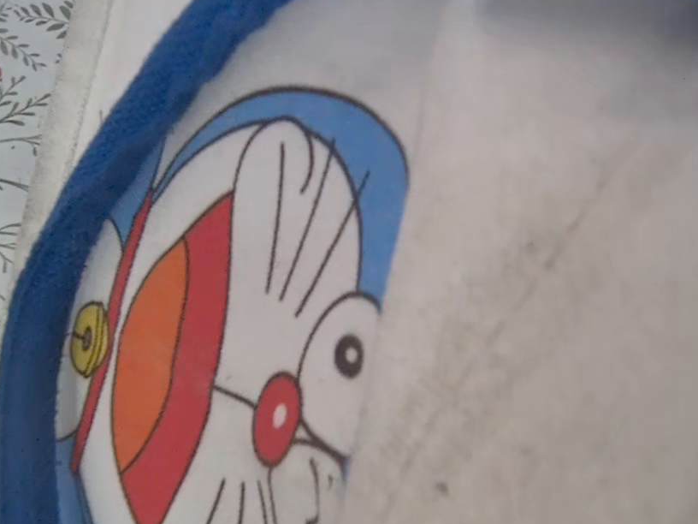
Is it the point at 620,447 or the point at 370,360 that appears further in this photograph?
the point at 370,360

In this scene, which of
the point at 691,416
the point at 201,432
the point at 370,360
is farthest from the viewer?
the point at 201,432

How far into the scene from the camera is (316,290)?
0.11 metres

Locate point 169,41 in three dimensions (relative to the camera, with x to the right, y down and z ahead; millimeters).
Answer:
(-45, -50, 150)

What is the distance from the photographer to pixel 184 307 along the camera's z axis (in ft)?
0.44

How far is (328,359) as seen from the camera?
104mm

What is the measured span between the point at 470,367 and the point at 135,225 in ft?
0.37

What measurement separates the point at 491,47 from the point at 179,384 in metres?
0.09

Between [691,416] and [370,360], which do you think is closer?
[691,416]

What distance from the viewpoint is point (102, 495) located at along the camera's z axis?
0.14 meters

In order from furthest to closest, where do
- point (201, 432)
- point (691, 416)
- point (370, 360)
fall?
point (201, 432), point (370, 360), point (691, 416)

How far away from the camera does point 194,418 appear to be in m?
0.12

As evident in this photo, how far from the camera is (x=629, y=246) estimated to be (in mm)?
67

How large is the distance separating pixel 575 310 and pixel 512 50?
0.04 m

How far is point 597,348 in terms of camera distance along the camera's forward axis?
2.57 inches

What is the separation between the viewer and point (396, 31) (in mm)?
107

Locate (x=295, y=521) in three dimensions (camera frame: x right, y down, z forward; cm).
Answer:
(-1.0, 4.6, 10.1)

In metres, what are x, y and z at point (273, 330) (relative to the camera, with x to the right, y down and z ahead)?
(-0.016, 0.013, 0.115)

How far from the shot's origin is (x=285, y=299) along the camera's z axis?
4.49 inches

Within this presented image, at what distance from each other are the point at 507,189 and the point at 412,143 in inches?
0.99

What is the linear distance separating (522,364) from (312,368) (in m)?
0.05

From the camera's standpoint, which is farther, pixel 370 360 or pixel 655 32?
pixel 370 360
